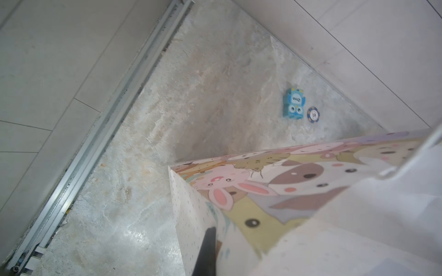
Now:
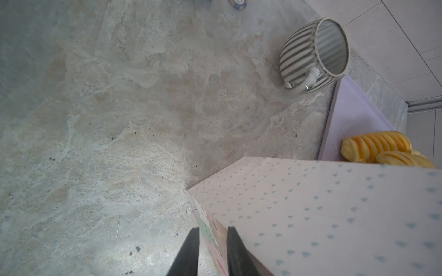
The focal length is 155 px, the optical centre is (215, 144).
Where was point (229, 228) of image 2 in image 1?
moved
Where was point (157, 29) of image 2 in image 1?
[263, 134]
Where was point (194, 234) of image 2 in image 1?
on the gripper
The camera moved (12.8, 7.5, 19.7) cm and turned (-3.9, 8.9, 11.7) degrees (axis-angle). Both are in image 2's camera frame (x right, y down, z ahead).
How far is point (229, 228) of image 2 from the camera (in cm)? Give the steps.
Same point in image 1: it moved, so can't triangulate
Depth by eye ~ 9.2 cm
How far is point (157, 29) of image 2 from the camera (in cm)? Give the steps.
Same point in image 1: (263, 134)
Lens distortion: small, but non-square pixels can throw off triangulation
Depth by eye ~ 20.5 cm
